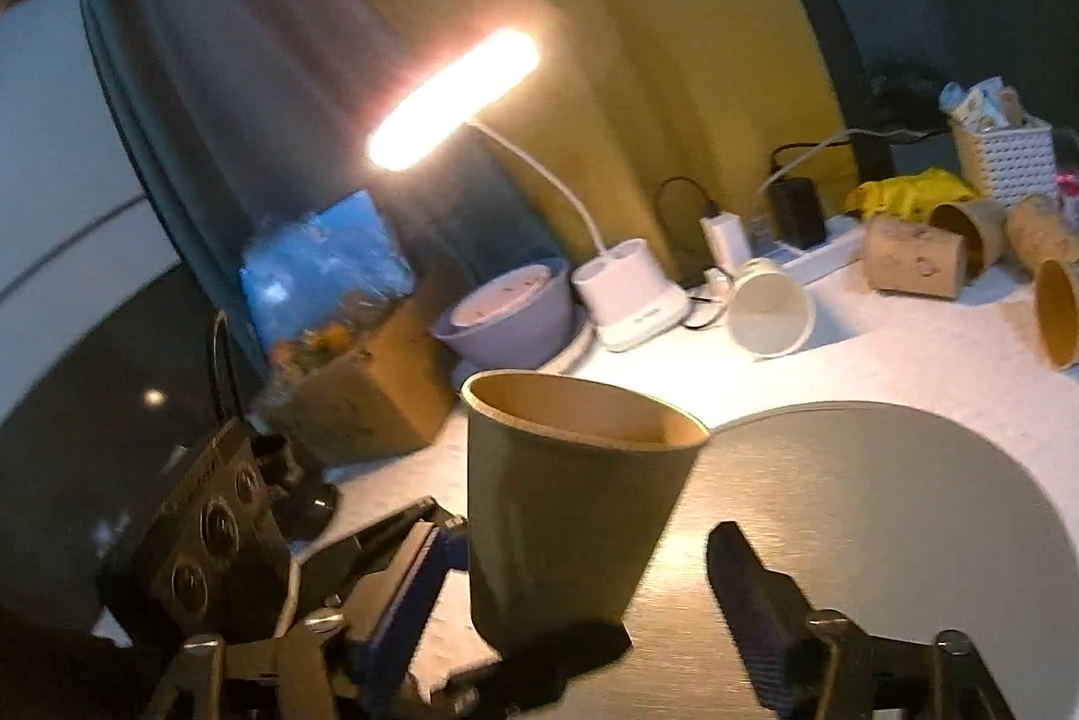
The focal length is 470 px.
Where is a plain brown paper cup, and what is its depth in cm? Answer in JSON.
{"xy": [580, 471], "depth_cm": 10.1}
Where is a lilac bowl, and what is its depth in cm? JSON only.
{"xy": [529, 334], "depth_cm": 46.7}
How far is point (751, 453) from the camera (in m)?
0.283
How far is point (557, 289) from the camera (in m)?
0.465
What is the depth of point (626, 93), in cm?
38.8
